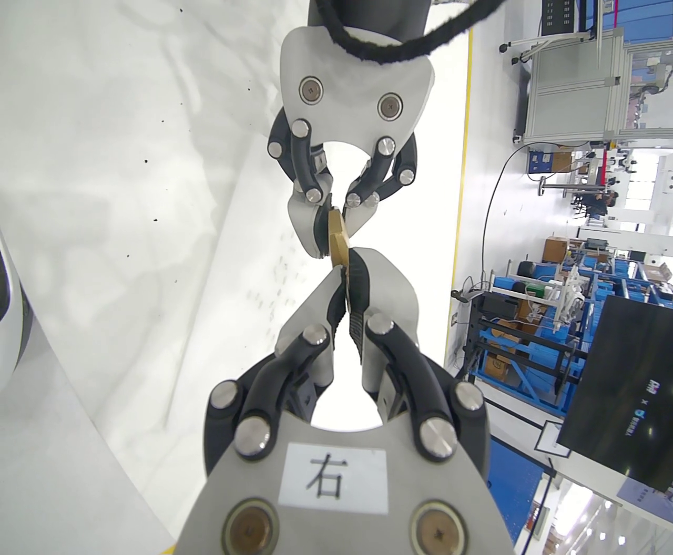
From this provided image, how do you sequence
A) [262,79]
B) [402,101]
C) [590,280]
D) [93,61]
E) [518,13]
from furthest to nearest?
[590,280], [518,13], [262,79], [93,61], [402,101]

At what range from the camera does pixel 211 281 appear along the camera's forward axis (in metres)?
0.226

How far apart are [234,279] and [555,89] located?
345.2 cm

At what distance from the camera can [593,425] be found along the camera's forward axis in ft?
5.878

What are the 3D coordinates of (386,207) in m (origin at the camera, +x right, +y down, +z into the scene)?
(0.060, -0.080, 0.367)

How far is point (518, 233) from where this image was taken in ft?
10.957

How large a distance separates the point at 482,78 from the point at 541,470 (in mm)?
3910

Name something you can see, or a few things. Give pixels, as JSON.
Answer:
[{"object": "brass key", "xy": [342, 255]}]

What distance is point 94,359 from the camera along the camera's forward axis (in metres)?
0.180

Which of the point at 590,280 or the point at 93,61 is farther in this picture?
the point at 590,280

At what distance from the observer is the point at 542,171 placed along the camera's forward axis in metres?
3.132

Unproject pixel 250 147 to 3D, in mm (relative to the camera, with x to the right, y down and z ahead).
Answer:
(-88, -106, 227)

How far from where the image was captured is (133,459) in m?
0.210

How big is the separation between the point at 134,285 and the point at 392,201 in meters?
0.321

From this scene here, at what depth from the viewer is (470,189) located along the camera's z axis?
7.001ft

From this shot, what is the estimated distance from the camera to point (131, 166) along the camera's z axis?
174mm

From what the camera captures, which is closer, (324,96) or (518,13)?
(324,96)

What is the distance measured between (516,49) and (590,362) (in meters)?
2.779
